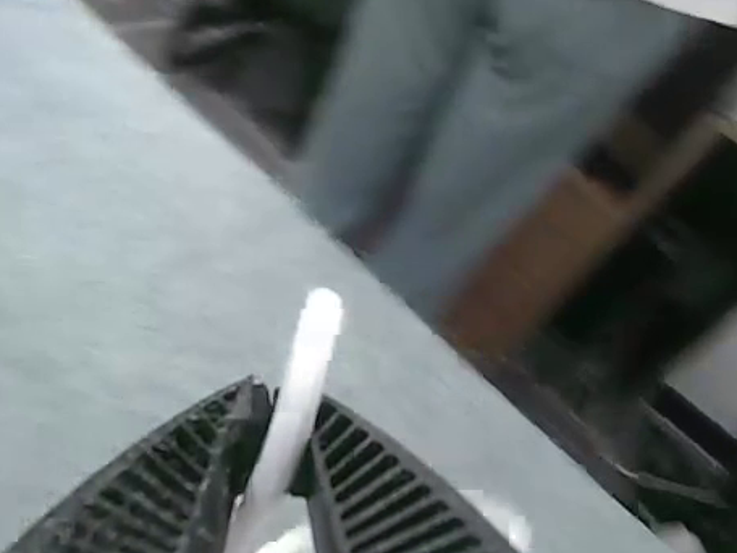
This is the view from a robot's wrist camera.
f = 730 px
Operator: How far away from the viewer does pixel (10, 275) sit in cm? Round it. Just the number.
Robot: 46
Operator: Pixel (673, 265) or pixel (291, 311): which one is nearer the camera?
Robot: pixel (291, 311)
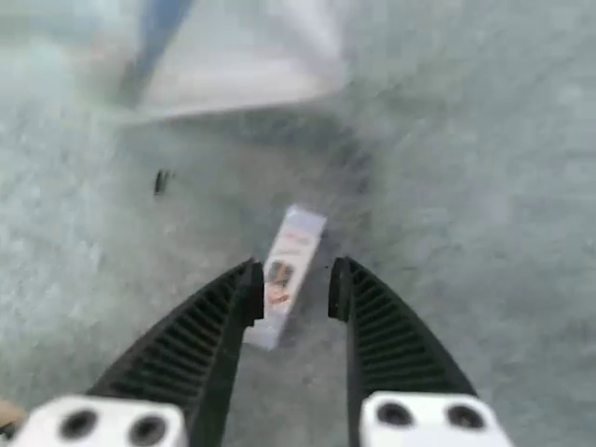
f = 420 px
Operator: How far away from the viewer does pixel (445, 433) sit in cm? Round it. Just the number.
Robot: 7
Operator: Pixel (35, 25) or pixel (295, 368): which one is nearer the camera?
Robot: pixel (295, 368)
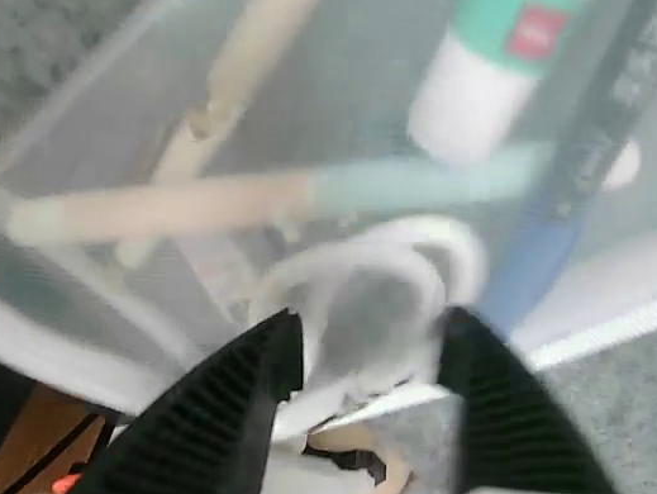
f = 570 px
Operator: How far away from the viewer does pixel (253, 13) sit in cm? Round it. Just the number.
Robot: 11
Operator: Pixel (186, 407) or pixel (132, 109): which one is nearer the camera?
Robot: pixel (186, 407)
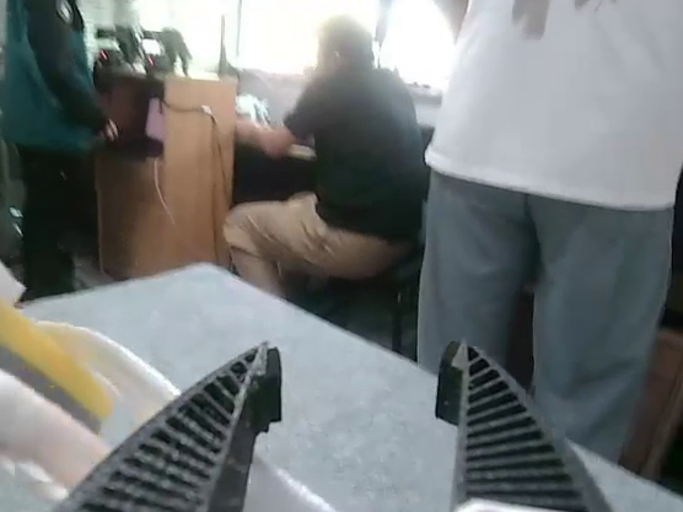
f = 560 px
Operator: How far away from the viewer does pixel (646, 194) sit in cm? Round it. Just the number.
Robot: 65
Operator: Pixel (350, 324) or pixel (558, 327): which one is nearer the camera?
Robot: pixel (558, 327)
